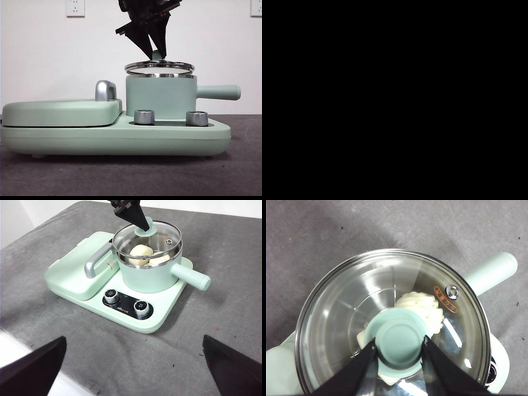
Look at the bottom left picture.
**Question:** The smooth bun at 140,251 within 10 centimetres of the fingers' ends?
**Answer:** No.

